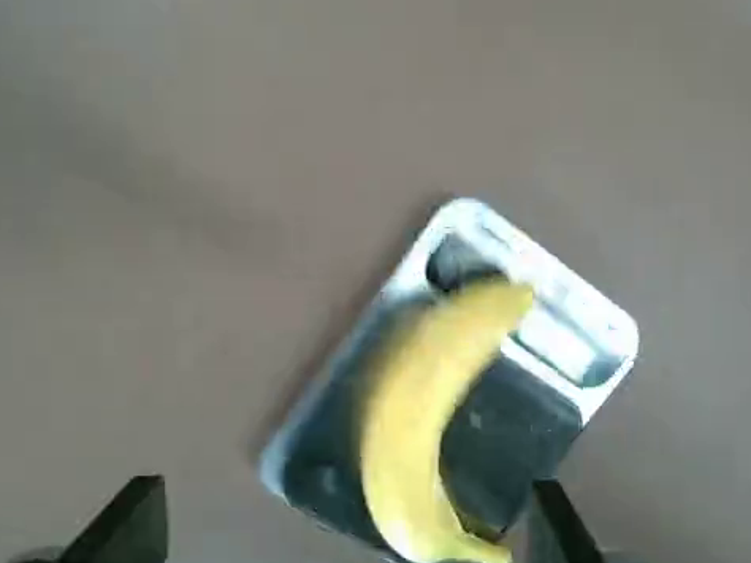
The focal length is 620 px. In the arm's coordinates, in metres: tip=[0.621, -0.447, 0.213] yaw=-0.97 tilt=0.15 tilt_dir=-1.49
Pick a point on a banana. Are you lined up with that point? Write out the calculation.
Banana: pixel (441, 351)
Going straight down, the gripper lands at: (329, 306)
Offset right in the picture ≈ 0.057 m
Offset up in the picture ≈ -0.017 m
Picture right, in the arm's axes = (cos(yaw), sin(yaw)) = (cos(-0.97), sin(-0.97)) = (0.565, -0.825)
Picture up, in the arm's axes = (-sin(yaw), cos(yaw)) = (0.825, 0.565)
Move = offset right · picture right + offset up · picture up = 0.057 · (0.565, -0.825) + (-0.017) · (0.825, 0.565) = (0.018, -0.057) m
Target = tip + move = (0.621, -0.447) + (0.018, -0.057) = (0.639, -0.504) m
Distance to move = √(0.018² + (-0.057)²) = 0.060 m
Lined up (within 0.02 m)? 0.060 ≥ 0.02, so no
